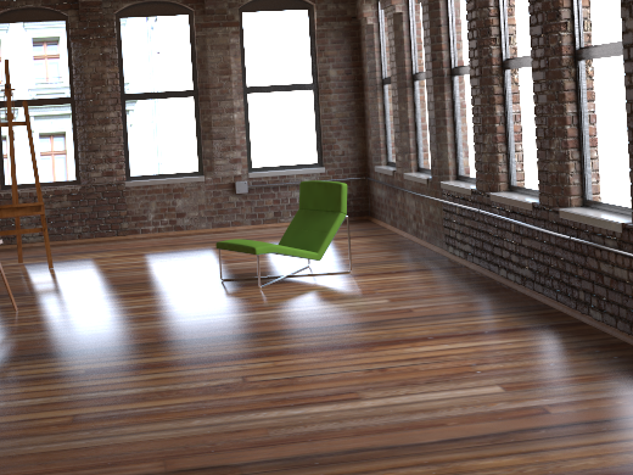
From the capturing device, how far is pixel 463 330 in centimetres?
686

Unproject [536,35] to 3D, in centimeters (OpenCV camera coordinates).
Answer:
(151, -138, 728)

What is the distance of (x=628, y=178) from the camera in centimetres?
646

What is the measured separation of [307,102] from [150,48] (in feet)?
6.71

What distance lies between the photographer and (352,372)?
6.01 metres

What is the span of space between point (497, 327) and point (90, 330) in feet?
9.24

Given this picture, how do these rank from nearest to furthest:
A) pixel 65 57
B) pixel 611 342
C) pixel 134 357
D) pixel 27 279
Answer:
1. pixel 611 342
2. pixel 134 357
3. pixel 27 279
4. pixel 65 57

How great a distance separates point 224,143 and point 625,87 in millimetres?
7715

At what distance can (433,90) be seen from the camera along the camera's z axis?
1004 centimetres

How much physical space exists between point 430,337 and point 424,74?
4759 millimetres

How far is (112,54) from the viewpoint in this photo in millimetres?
12866

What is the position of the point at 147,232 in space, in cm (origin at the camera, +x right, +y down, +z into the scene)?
(-203, -7, 1312)

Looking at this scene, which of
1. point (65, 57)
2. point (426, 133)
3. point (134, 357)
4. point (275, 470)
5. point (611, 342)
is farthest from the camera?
point (65, 57)

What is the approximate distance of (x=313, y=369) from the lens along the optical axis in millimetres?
6125

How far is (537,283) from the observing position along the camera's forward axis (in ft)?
25.3

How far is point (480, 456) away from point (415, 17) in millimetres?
7389

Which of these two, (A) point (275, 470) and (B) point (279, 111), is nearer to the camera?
(A) point (275, 470)

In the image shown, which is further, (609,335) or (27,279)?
(27,279)

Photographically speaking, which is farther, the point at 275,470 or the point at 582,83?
the point at 582,83

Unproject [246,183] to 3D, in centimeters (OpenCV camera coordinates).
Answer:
(-85, -67, 1318)

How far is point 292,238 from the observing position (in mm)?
9592

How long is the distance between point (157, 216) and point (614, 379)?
331 inches

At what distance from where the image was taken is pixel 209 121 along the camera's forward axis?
13.1 m
